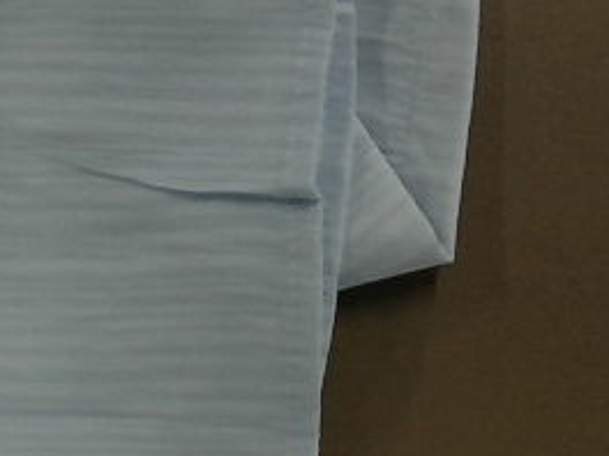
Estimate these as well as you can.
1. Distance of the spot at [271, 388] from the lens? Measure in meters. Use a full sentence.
From the lens, the spot at [271, 388] is about 0.251 metres away.
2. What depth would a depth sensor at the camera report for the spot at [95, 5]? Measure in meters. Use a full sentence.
Seen from the camera, the spot at [95, 5] lies at a depth of 0.252 metres.
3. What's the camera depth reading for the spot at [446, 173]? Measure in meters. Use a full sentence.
The depth of the spot at [446, 173] is 0.249 metres.
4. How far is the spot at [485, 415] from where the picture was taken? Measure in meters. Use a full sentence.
The camera's distance to the spot at [485, 415] comes out to 0.253 metres.
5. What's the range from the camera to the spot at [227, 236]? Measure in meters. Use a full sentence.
The range from the camera to the spot at [227, 236] is 0.249 metres.
